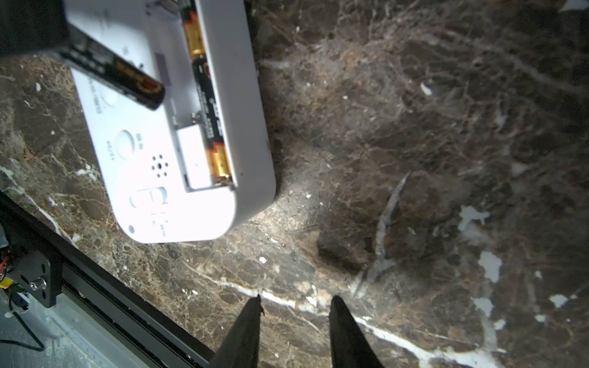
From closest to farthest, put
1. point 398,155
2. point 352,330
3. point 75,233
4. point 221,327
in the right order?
point 352,330
point 398,155
point 221,327
point 75,233

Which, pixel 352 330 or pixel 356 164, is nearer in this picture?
pixel 352 330

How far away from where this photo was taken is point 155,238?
9.9 centimetres

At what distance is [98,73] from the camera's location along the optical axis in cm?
6.2

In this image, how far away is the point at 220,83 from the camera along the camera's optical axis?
8.1 cm

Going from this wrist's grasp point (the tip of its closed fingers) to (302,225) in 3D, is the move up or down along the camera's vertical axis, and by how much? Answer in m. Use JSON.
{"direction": "up", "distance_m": 0.030}

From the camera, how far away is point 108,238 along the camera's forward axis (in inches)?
7.32

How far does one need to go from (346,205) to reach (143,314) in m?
0.205

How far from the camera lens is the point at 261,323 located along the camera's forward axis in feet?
0.485

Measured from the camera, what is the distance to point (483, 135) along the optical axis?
9.0 centimetres

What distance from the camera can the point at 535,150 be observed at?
0.085 metres

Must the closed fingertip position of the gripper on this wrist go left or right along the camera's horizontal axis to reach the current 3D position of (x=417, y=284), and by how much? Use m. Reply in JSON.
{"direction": "right", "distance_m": 0.066}

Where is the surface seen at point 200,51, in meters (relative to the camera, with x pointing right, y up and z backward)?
(-0.034, 0.049, -0.078)

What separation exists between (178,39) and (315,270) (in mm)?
126

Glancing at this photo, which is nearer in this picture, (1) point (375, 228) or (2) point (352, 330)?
(2) point (352, 330)

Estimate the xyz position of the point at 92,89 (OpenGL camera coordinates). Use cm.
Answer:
(-9.0, 4.2, -9.3)

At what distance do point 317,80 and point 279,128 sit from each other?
0.031m

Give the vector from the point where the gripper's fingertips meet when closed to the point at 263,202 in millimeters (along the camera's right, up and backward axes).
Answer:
(-15, 45, -9)

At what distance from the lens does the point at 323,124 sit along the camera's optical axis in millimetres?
110

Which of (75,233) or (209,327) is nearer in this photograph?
(209,327)

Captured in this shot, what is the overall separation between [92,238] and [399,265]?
0.259 m

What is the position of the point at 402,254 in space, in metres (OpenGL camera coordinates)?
(0.059, -0.032, -0.109)

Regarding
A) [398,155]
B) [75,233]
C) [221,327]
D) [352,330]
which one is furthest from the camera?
[75,233]

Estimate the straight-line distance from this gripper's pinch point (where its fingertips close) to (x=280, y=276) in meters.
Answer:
0.041

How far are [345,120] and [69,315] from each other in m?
0.334

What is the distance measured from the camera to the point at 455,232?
100 mm

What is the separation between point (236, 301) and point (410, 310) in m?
0.113
